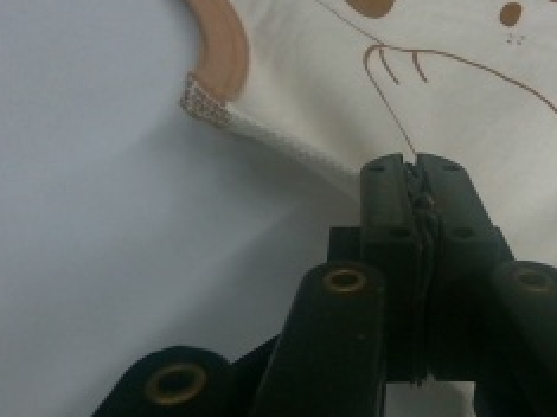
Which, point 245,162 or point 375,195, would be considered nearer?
point 375,195

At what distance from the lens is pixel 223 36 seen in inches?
6.56

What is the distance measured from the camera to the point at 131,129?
155 millimetres

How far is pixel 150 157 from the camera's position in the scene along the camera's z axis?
15.0cm

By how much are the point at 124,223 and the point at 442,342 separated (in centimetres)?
9.1

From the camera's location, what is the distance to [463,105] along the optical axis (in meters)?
0.154

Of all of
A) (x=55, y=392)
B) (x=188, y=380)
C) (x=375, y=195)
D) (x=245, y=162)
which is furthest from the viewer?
(x=245, y=162)

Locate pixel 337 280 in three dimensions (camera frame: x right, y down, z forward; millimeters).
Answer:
(9, 11, 75)

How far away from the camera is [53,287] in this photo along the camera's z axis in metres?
0.135

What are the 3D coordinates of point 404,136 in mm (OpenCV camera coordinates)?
(36, -21, 145)

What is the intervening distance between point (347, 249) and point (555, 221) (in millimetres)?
80

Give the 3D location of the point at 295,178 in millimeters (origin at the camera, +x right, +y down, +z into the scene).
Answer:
(5, -8, 136)

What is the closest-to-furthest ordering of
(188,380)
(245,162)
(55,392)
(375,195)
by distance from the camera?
1. (188,380)
2. (375,195)
3. (55,392)
4. (245,162)

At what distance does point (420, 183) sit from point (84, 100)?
0.341ft

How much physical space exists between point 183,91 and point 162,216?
0.041m

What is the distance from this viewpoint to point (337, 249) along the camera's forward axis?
0.091 metres

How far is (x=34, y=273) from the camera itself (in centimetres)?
13.7

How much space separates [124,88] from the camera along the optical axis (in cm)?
16.1

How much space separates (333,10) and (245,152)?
6.5 cm

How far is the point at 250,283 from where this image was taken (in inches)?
5.24

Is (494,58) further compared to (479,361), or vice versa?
(494,58)

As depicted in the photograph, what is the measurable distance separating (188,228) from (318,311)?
78 millimetres

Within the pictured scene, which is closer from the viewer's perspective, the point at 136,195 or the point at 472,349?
the point at 472,349
